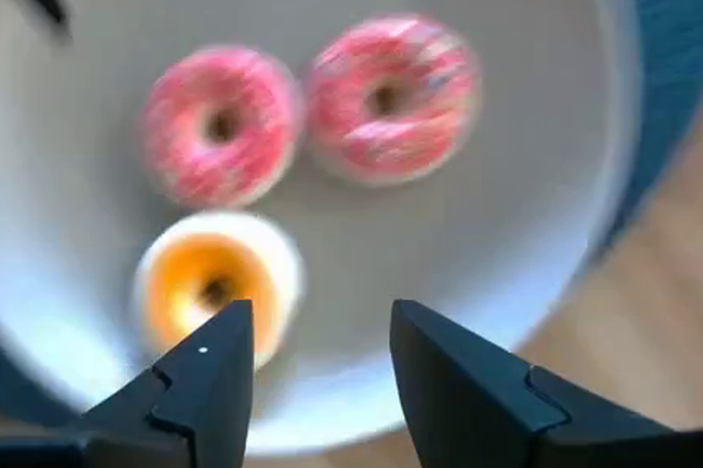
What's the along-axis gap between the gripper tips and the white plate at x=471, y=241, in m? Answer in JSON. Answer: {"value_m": 0.053}
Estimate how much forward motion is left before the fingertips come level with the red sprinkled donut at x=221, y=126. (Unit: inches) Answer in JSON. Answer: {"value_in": 2.8}
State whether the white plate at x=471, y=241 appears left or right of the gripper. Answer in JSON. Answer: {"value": "right"}
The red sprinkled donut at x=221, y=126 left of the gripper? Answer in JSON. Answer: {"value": true}
